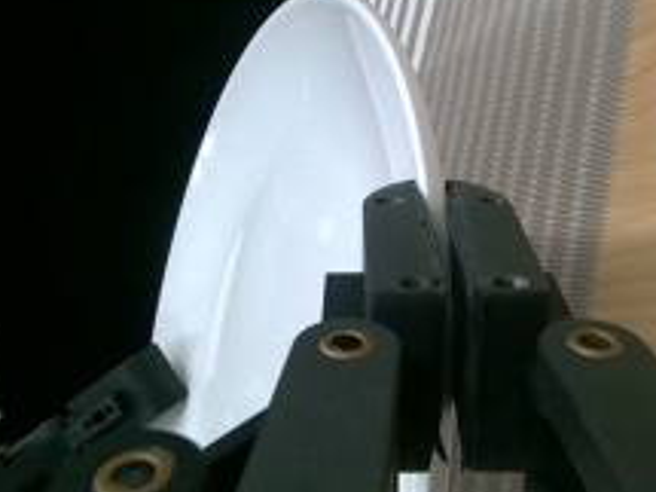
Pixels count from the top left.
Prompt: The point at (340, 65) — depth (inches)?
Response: approx. 6.8 in

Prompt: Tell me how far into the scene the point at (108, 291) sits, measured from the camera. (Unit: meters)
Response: approx. 1.148 m

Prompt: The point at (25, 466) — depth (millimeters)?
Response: approx. 242 mm

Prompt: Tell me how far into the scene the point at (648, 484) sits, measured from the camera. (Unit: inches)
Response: approx. 2.0 in

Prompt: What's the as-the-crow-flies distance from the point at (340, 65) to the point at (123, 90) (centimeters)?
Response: approx. 98.5 cm

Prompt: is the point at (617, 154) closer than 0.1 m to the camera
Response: no

